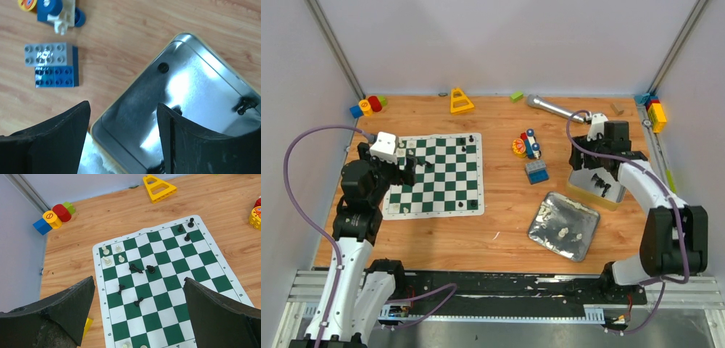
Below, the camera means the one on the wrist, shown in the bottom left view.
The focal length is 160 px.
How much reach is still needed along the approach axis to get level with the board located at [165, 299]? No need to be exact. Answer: 9 centimeters
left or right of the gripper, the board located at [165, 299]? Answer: Right
